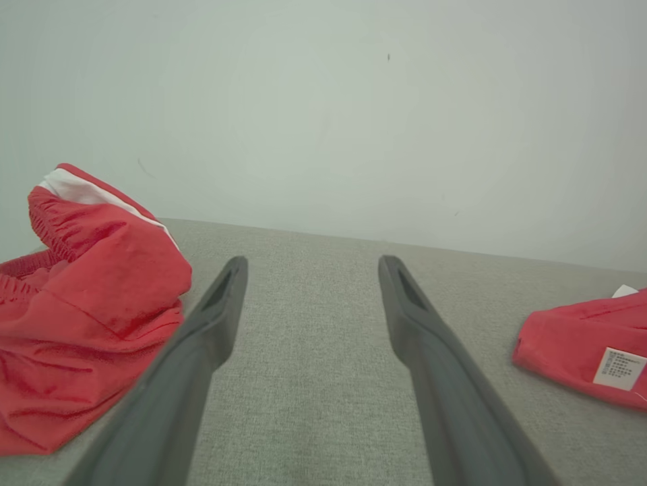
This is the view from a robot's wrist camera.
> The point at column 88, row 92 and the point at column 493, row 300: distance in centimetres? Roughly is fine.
69 centimeters
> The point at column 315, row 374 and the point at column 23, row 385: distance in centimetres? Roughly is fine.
18 centimeters
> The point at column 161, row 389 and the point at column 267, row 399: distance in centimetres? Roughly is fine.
17 centimeters
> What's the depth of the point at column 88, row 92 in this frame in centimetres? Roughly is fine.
53 centimeters
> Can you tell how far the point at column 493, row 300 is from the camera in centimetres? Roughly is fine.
35 centimeters
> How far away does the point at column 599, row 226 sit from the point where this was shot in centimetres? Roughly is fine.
65 centimeters
